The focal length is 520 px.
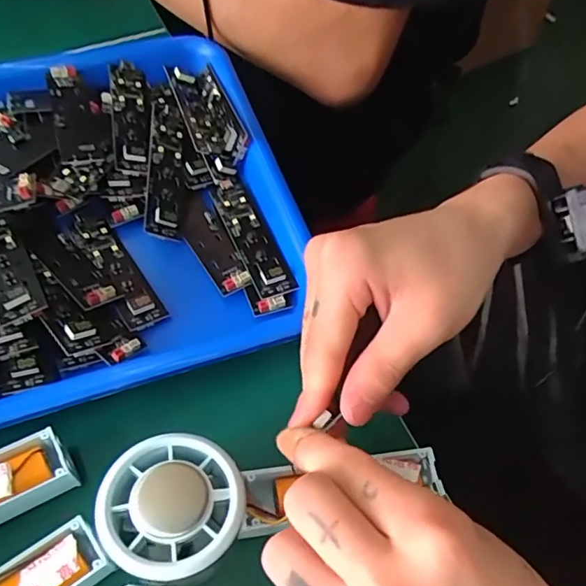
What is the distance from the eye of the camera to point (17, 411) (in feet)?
0.833

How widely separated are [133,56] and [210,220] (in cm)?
14.0

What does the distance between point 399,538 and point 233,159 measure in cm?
26.5

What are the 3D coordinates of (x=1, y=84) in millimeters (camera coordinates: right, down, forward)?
(-194, -138, 375)

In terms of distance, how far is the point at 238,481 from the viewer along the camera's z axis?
219 mm

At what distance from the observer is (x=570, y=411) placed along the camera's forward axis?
32.5 cm

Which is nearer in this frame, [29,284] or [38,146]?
[29,284]

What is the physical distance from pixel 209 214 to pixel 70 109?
12.1cm

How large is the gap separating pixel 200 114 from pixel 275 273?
5.75 inches

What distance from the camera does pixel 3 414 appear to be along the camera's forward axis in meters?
0.253

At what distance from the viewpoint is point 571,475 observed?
0.304m

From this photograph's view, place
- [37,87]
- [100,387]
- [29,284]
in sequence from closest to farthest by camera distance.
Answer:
[100,387] → [29,284] → [37,87]

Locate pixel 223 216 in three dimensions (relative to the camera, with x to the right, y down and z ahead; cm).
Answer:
(-4.3, -4.6, 33.3)

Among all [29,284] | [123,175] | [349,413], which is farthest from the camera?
[123,175]

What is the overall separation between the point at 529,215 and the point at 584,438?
0.148 metres

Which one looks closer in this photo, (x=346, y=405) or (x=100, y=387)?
(x=346, y=405)

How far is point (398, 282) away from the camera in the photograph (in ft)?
0.738

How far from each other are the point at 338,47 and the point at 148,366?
0.265m

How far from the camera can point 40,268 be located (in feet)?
1.001

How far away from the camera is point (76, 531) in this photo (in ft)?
0.755

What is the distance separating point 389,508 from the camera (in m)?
0.168

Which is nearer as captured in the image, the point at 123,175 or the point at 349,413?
the point at 349,413

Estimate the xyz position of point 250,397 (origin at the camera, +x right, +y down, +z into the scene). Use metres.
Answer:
(-0.023, 0.059, 0.291)
